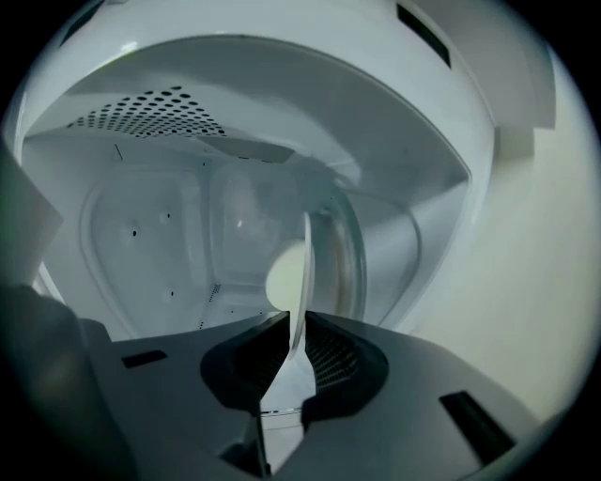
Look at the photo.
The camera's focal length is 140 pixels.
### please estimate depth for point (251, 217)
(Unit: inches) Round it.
10 in.

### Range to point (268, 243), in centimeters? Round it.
28 cm.

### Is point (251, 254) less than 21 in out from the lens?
Yes.

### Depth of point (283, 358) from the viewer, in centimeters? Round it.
9 cm.

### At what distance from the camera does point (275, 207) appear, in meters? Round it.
0.25 m.

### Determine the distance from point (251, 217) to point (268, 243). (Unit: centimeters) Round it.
6 cm.

